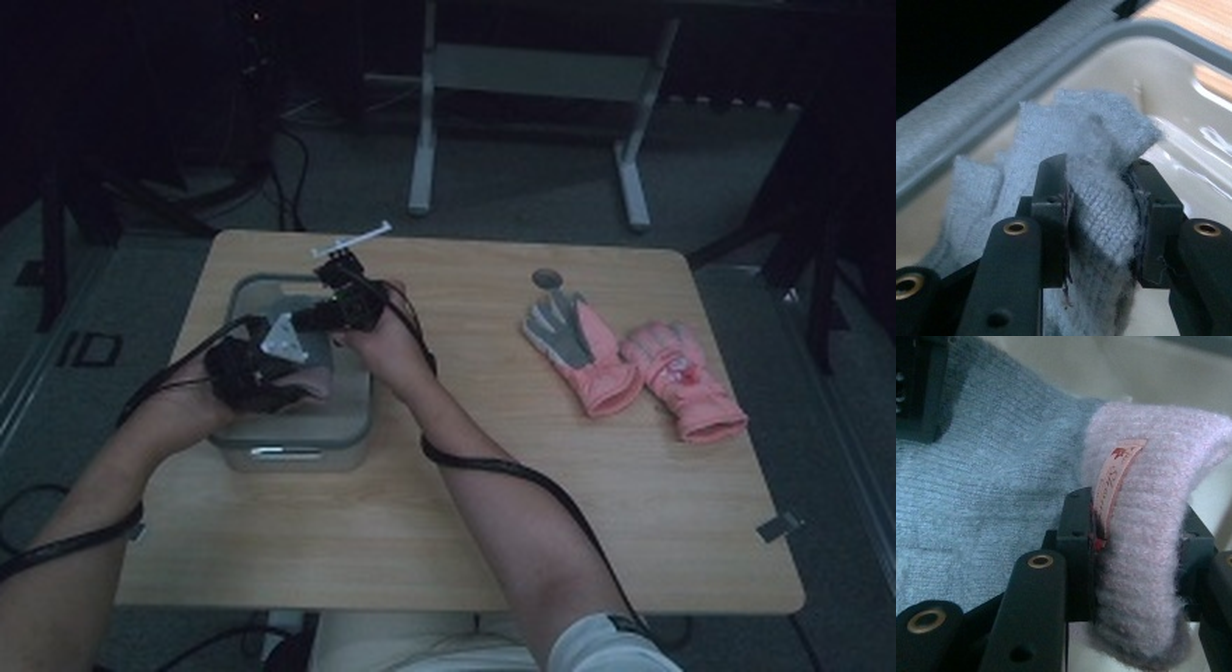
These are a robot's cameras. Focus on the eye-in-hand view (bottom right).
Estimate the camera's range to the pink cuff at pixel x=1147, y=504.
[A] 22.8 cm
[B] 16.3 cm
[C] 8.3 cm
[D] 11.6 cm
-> [C] 8.3 cm
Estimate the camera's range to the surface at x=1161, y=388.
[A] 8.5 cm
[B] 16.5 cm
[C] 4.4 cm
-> [B] 16.5 cm
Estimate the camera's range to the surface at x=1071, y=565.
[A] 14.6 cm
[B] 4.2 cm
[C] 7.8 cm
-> [C] 7.8 cm
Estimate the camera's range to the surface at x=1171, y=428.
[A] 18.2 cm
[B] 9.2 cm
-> [B] 9.2 cm
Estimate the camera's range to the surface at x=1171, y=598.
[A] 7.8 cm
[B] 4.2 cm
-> [A] 7.8 cm
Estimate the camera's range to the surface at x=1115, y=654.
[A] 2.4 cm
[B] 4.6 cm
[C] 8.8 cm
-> [C] 8.8 cm
